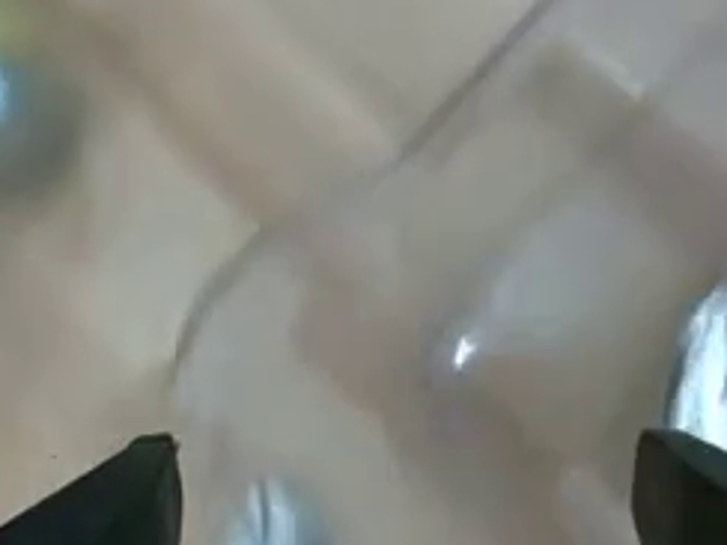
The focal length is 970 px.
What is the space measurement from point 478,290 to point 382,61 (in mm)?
62

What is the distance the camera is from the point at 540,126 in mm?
233

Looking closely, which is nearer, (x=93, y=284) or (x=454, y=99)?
(x=454, y=99)

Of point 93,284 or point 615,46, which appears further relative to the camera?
point 93,284

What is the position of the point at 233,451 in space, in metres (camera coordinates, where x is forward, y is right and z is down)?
(0.251, -0.034, 0.047)

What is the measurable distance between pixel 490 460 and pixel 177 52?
134 millimetres

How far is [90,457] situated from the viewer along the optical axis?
262 mm

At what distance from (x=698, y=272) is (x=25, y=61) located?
16.4 centimetres

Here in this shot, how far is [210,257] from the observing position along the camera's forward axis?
0.255 meters

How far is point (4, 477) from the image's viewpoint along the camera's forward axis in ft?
0.884

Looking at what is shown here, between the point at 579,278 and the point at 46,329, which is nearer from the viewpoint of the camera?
the point at 579,278

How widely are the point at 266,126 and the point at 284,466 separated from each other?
0.087 meters

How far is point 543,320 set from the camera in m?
0.230

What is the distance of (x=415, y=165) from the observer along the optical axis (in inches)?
9.49

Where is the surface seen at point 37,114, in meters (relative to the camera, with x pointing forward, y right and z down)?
(0.272, -0.091, -0.044)

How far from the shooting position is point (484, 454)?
23.3cm

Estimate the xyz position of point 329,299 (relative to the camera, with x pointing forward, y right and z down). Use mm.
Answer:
(246, -9, 7)

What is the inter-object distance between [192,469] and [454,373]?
0.246 feet

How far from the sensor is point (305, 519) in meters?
0.244

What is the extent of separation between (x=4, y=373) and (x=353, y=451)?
105 millimetres

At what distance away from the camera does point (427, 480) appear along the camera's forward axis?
0.776 feet
